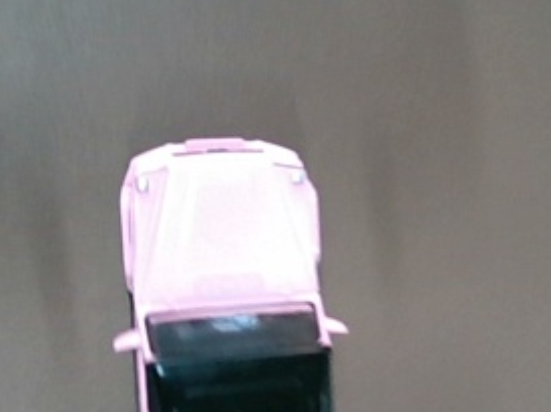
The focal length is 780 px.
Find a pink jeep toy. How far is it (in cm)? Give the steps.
Pixel: (232, 332)
Edge pixels: (138, 397), (331, 401)
Size in the image = sqrt((331 - 138)^2 + (401 - 397)^2) = 193 px
Actual size ≈ 3.8 cm
Distance from the camera = focal length * actual size / size in the image = 780 * 3.8 / 193 = 15.4 cm
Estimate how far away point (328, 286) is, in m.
0.230
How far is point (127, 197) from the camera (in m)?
0.195
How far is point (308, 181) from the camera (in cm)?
22.3
